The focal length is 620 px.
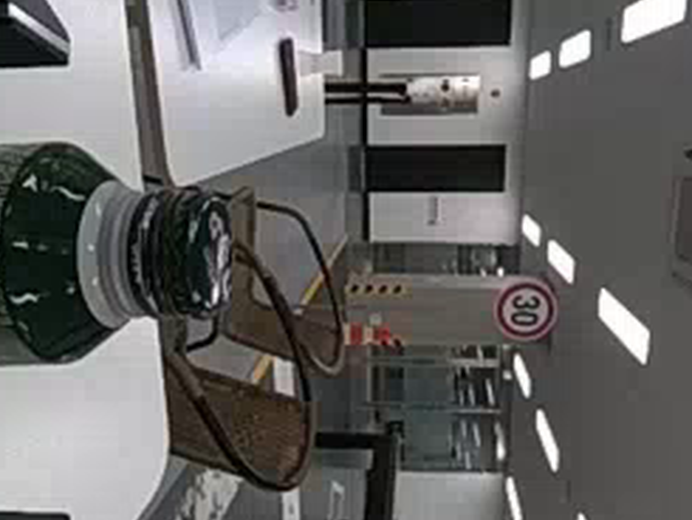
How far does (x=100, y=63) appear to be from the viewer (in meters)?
0.385

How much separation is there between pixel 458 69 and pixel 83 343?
8417 mm

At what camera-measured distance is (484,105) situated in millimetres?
8172

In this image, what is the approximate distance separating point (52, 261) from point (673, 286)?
4439 mm

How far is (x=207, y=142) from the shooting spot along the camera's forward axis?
86.4 cm

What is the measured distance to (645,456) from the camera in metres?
4.386

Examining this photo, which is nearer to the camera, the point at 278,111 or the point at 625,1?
the point at 278,111

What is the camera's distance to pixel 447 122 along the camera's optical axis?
8.271 meters

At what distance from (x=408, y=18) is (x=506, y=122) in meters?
1.869

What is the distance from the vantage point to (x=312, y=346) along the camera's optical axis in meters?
2.008

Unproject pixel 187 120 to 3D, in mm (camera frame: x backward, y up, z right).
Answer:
(-792, 177, -200)

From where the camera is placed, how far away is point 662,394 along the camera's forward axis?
411.5cm

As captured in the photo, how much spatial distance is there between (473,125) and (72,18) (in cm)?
828.6

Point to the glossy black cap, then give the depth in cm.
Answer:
(187, 250), 17.6 cm

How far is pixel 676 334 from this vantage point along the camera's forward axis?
3902 millimetres

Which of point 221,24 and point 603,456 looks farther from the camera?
point 603,456

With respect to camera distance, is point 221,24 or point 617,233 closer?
point 221,24

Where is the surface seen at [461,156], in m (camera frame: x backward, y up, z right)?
(-8.375, 1.400, 1.583)
